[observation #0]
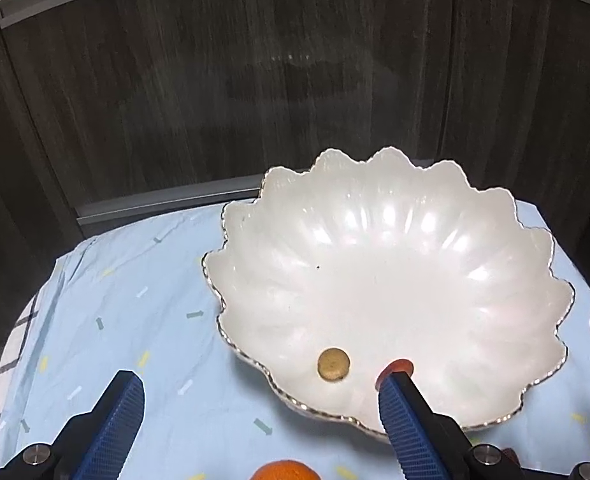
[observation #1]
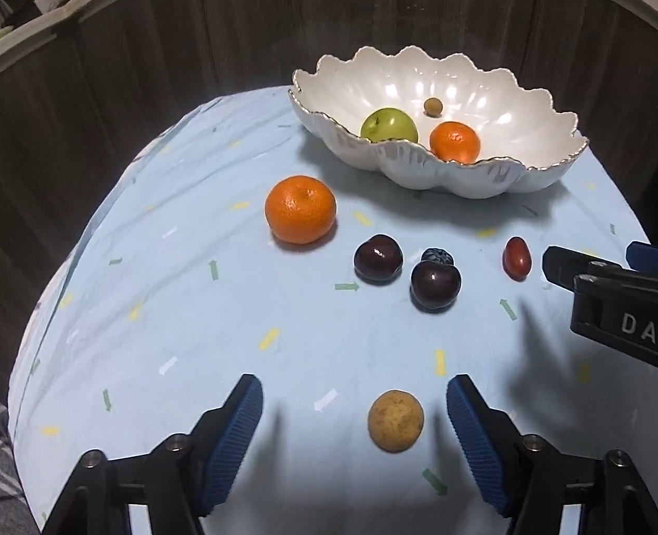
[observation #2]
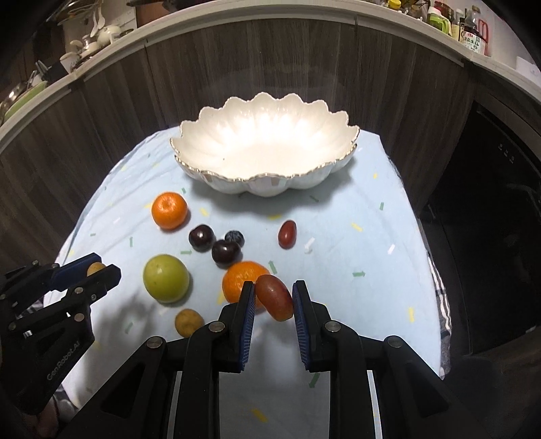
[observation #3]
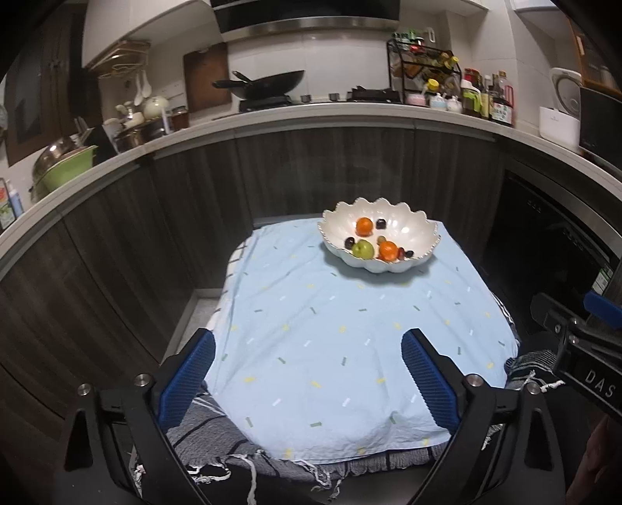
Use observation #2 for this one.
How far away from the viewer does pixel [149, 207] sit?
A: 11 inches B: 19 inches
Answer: A
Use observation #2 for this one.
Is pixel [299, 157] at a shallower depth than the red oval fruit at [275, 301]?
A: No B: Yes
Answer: A
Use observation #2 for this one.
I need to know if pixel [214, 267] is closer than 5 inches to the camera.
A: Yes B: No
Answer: B
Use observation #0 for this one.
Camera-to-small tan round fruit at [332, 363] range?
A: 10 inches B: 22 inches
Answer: A
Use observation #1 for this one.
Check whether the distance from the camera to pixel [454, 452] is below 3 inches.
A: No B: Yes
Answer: A
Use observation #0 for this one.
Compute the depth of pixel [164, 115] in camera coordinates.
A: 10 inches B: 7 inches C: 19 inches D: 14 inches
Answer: C
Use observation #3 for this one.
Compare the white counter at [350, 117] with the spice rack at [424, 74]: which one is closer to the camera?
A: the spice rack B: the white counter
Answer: B
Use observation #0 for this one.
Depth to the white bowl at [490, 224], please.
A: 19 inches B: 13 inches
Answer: B
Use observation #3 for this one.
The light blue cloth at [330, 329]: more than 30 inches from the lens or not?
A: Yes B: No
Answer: B
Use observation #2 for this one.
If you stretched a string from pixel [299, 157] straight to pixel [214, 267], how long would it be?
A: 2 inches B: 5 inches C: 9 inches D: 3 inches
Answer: C
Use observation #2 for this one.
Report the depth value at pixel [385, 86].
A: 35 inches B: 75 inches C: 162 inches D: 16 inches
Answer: D
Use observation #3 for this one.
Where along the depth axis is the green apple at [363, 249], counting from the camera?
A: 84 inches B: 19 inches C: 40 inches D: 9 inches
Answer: B
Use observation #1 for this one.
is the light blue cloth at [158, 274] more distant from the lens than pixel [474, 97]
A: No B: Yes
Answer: A
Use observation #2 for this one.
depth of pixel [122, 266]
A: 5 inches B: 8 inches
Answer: B
